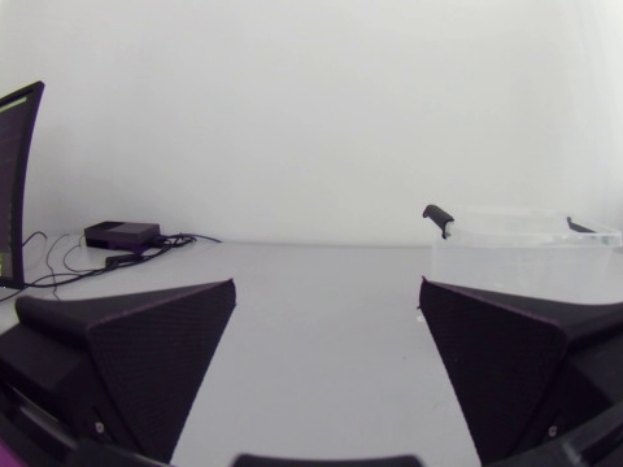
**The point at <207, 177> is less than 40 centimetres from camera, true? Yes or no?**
no

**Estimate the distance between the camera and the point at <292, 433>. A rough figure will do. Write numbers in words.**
twenty-four centimetres

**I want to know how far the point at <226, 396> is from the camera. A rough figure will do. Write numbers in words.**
twenty-eight centimetres

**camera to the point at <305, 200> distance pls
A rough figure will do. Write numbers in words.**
seventy-nine centimetres

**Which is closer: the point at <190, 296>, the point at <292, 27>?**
the point at <190, 296>

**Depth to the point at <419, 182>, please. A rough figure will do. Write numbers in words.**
seventy-five centimetres

